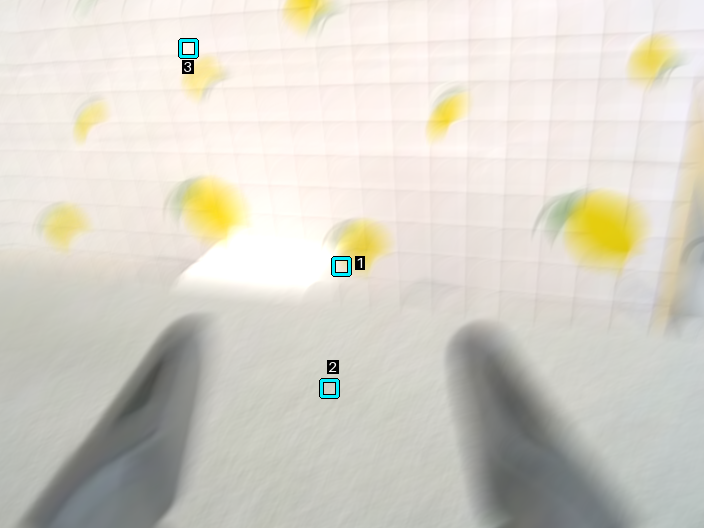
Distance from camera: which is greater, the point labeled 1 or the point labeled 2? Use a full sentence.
Of the point labeled 1 and the point labeled 2, the more distant from the viewpoint is the point labeled 1.
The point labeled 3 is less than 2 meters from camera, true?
Yep.
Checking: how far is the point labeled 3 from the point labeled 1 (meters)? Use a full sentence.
The point labeled 3 and the point labeled 1 are 0.397 meters apart.
